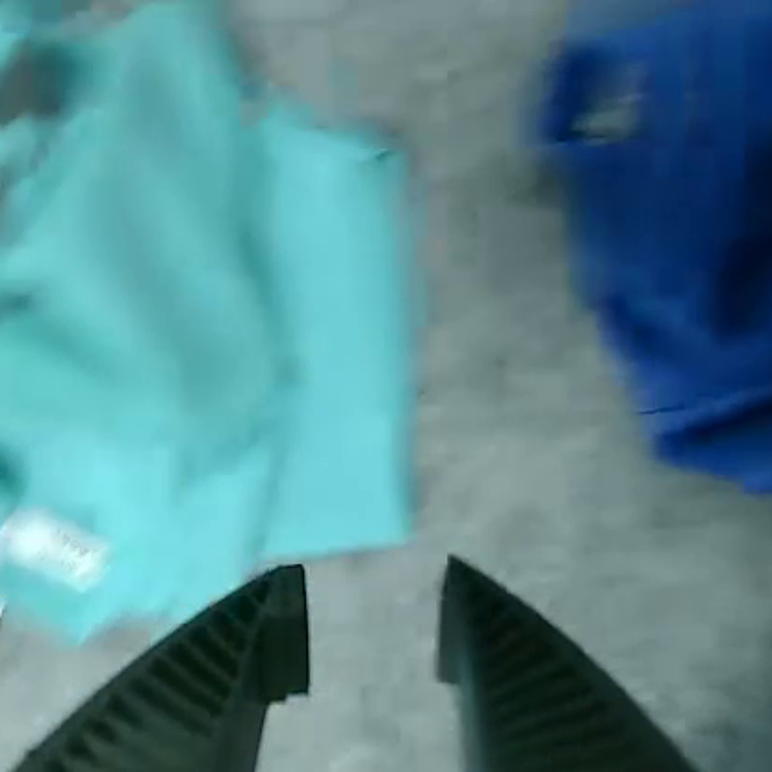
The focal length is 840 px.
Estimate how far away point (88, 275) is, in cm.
20.1
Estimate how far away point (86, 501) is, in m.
0.25
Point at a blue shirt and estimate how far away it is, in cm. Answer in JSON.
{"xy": [769, 242], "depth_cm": 20.6}
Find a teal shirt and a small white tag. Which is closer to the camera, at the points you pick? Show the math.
Teal shirt: pixel (82, 333), depth ≈ 21.3 cm
Small white tag: pixel (41, 550), depth ≈ 25.4 cm
Compare the depths: 21.3 < 25.4
Closer to the camera: teal shirt
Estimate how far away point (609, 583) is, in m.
0.24
